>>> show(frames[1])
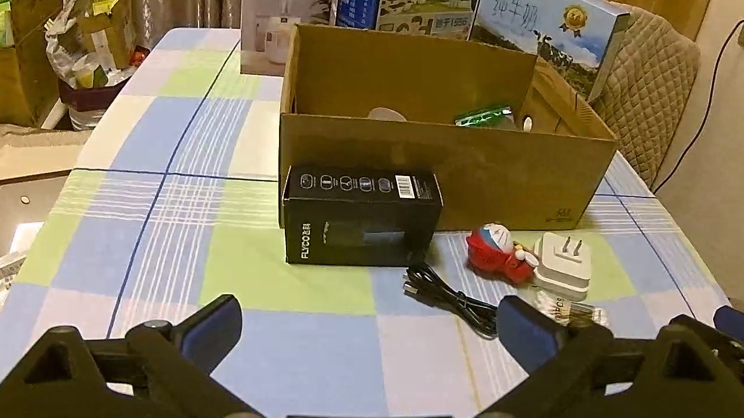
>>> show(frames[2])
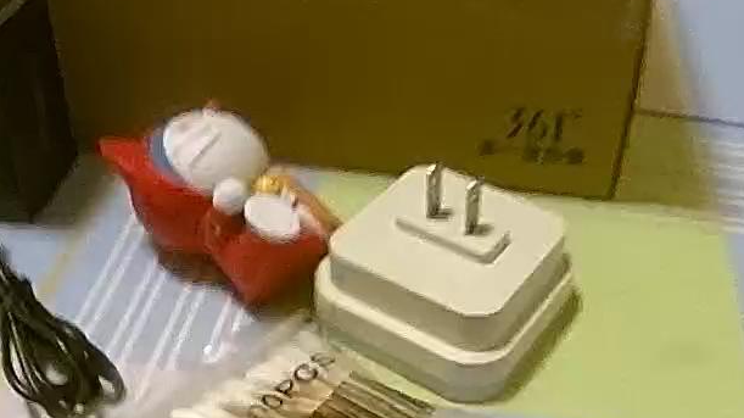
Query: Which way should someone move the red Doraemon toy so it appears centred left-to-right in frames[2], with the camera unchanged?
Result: right
